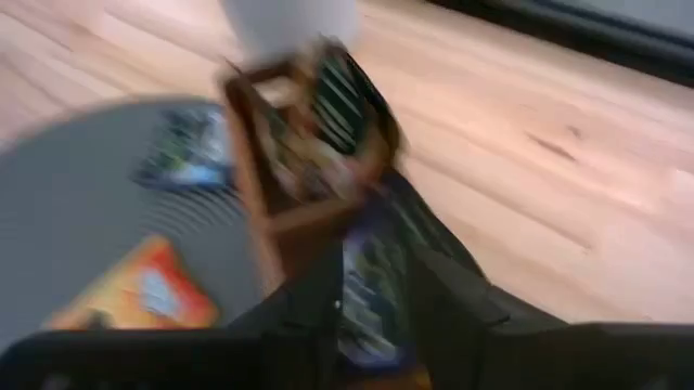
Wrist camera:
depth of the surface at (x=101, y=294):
20 cm.
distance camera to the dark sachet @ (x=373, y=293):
13 cm.
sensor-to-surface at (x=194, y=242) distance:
21 cm.
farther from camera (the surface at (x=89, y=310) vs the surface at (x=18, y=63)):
The surface at (x=18, y=63).
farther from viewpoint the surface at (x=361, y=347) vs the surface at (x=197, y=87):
The surface at (x=197, y=87).
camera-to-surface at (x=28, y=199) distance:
24 cm.
